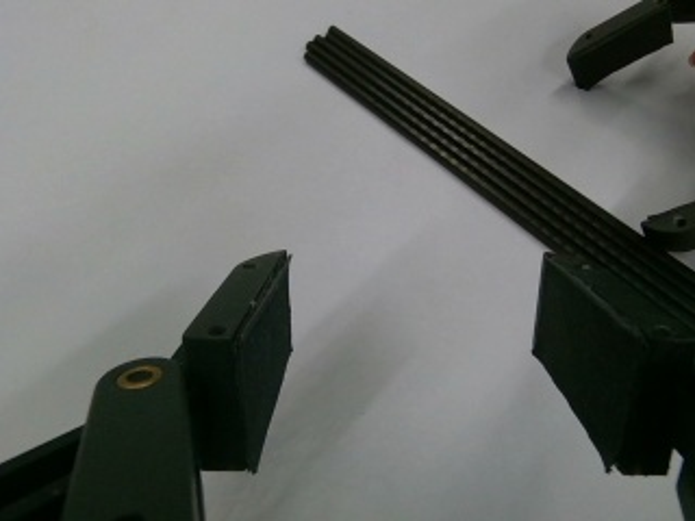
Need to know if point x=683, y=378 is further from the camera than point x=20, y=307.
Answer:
No
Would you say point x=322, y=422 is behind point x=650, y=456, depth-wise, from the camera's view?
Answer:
Yes
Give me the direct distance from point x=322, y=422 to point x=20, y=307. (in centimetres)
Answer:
9.4 cm
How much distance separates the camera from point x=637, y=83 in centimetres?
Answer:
21.5 cm
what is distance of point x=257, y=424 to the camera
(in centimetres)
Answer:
7.8 cm
